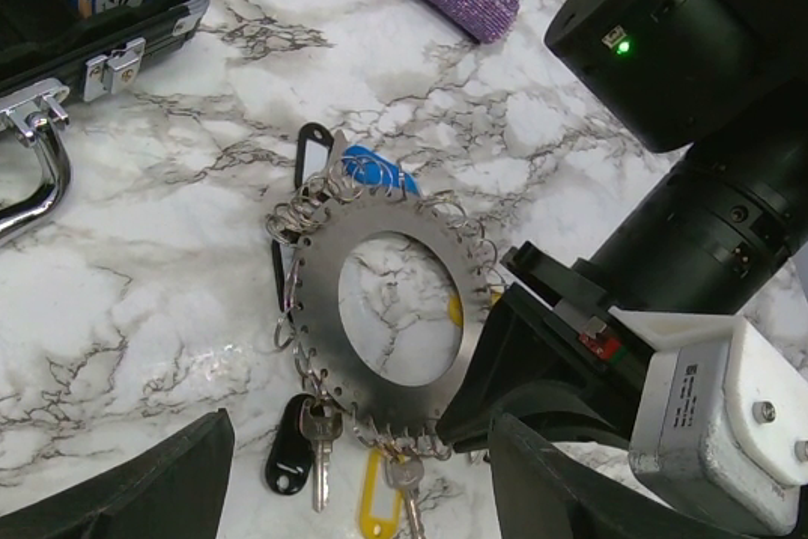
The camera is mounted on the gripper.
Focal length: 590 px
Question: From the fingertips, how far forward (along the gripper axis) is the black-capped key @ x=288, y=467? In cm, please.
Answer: 5.1

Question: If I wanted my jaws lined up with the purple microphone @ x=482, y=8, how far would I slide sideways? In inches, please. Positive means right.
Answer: 2.8

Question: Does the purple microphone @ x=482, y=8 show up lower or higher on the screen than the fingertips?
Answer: higher

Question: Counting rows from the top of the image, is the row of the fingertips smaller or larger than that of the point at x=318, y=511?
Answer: smaller

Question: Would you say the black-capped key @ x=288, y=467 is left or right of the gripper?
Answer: left

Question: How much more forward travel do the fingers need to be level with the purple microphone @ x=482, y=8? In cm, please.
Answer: 34.8

